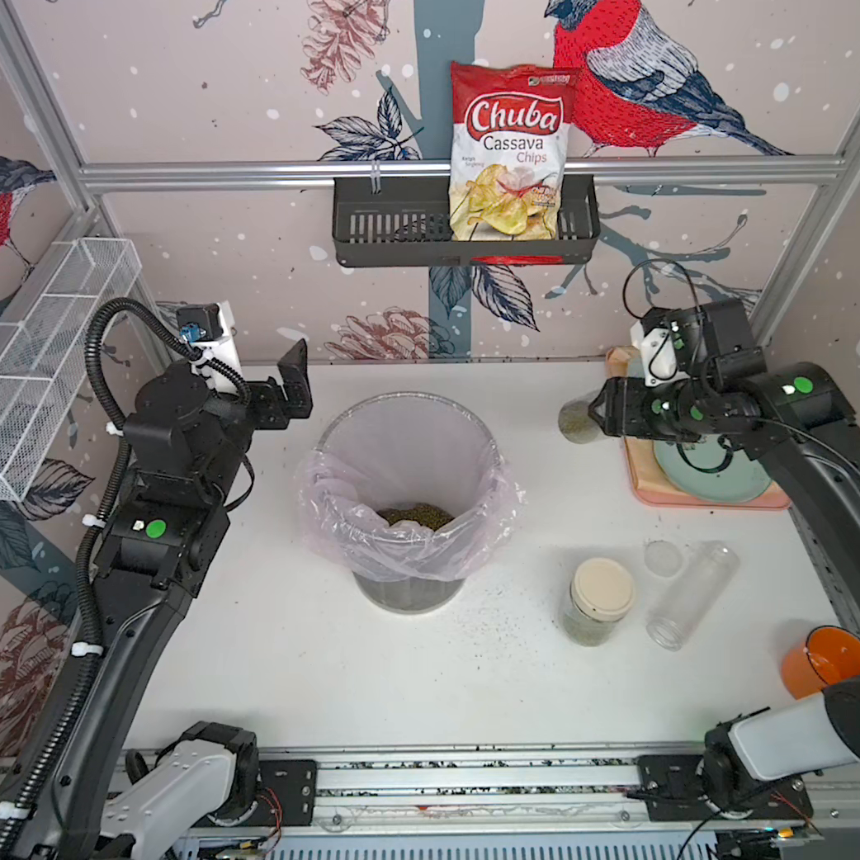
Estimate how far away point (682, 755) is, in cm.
76.3
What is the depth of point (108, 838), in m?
0.458
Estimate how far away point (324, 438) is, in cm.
78.3
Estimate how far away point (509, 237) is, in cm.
89.5
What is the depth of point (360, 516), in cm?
71.4
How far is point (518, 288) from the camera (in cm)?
118.0
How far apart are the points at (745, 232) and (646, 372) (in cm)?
59.7
